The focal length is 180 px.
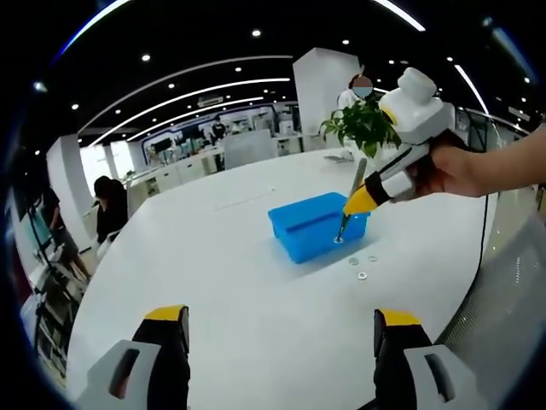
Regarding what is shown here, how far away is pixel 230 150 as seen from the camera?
5.033 ft

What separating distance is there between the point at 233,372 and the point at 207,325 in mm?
84

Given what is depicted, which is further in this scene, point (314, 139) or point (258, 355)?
point (314, 139)

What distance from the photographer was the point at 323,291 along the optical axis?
24.3 cm

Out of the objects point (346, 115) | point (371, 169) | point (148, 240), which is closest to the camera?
point (148, 240)

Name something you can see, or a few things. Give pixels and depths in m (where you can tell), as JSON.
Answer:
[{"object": "blue container", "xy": [310, 224], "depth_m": 0.393}, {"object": "potted plant", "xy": [365, 125], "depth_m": 0.549}, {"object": "small washer", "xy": [338, 240]}]

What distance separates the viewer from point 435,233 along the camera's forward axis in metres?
0.293

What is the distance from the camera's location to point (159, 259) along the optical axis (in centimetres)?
35.9

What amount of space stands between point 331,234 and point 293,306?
13.2 cm

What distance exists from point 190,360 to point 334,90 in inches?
130.39

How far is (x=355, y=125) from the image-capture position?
616 millimetres

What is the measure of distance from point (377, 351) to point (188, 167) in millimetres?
2726

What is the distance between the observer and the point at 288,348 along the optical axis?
0.176 metres

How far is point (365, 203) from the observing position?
0.648ft

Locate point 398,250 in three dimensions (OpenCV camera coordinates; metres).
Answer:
(0.214, 0.054, 0.280)

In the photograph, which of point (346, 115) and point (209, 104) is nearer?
point (346, 115)

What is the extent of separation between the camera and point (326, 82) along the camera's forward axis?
2.255m

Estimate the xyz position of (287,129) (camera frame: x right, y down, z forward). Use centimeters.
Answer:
(8.3, -182.5, 325.3)
